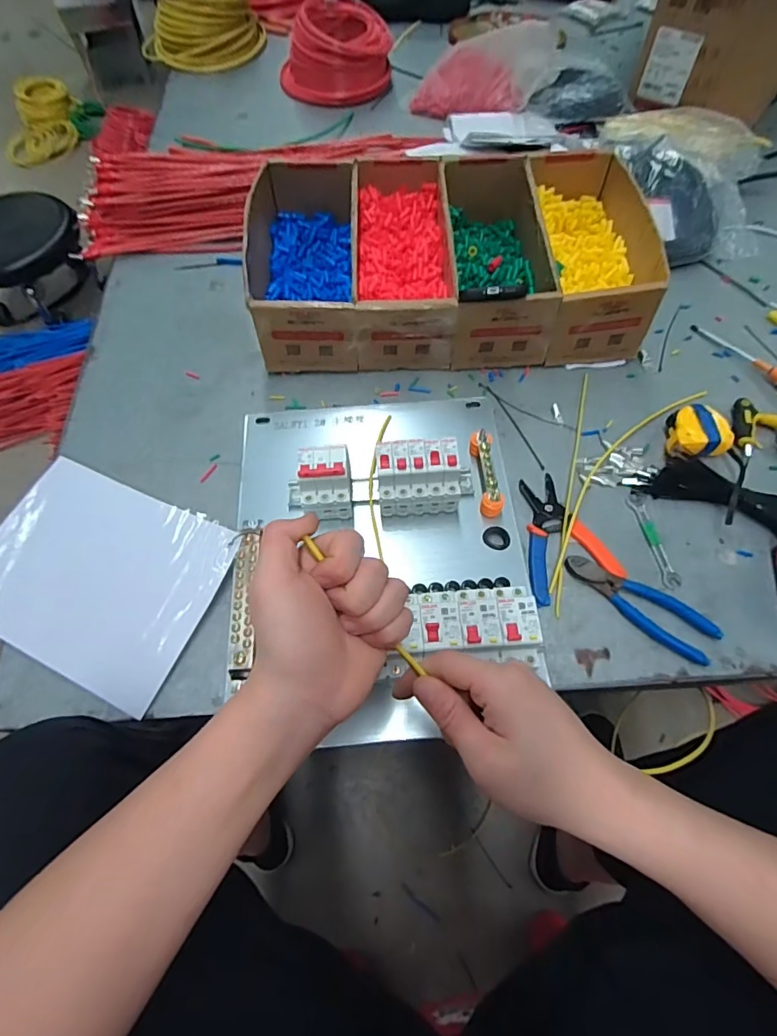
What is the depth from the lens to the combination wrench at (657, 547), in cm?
55.8
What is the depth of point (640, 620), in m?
0.514
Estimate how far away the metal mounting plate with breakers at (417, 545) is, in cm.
53.8
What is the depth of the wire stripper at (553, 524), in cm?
56.0
